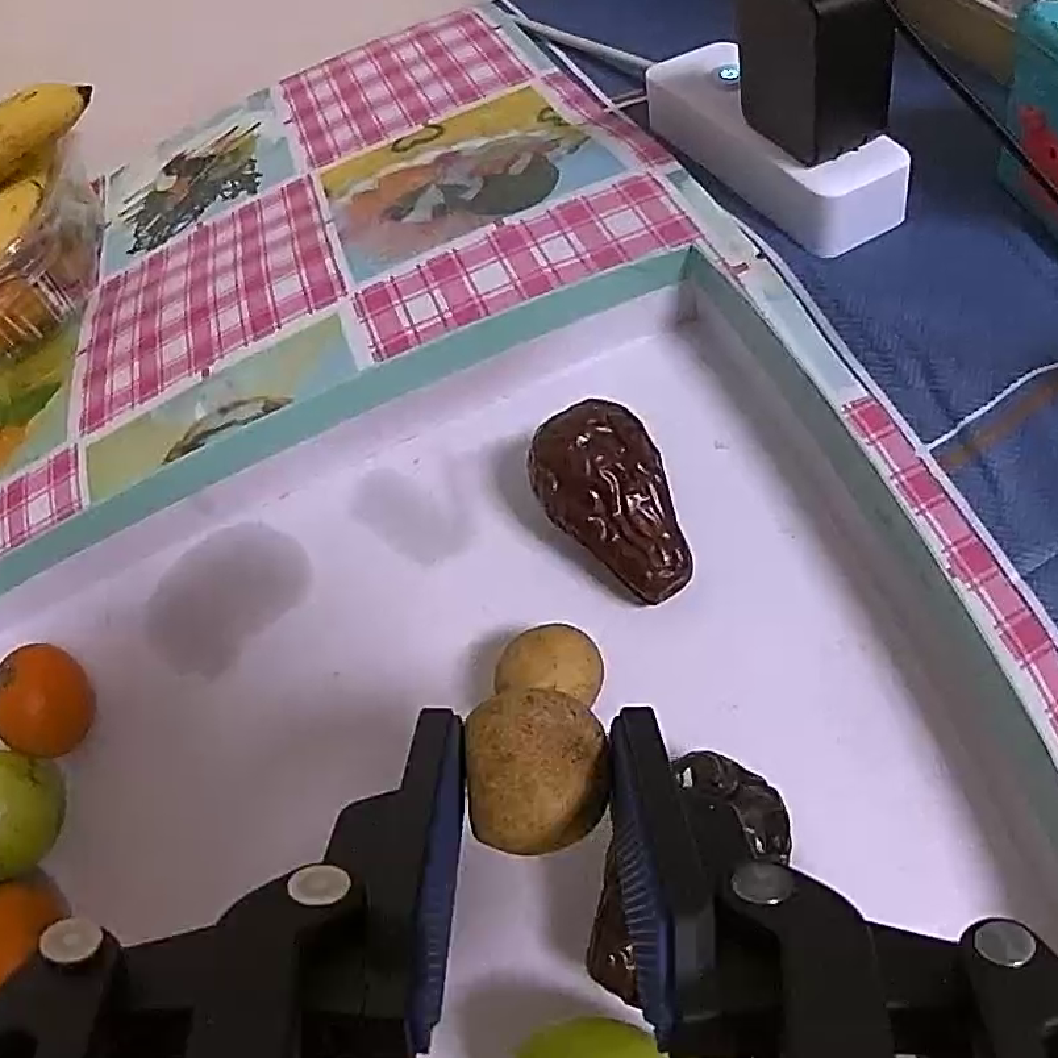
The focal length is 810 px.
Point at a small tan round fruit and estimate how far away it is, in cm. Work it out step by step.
Pixel: (555, 657)
Endpoints: (502, 652), (603, 670)
Size in the image = sqrt((603 - 502)^2 + (670 - 652)^2) = 103 px
True size ≈ 2.4 cm
Distance from the camera = focal length * true size / size in the image = 810 * 2.4 / 103 = 18.9 cm
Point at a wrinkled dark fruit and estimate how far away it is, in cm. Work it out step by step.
Pixel: (599, 484)
Endpoints: (561, 412), (668, 597)
Size in the image = sqrt((668 - 561)^2 + (597 - 412)^2) = 214 px
True size ≈ 5.4 cm
Distance from the camera = focal length * true size / size in the image = 810 * 5.4 / 214 = 20.4 cm
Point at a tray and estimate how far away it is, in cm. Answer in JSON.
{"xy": [219, 598], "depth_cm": 24.1}
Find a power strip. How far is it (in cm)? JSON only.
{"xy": [833, 205], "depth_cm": 24.9}
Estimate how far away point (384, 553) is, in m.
0.24
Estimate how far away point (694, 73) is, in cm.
29.4
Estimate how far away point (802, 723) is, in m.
0.18
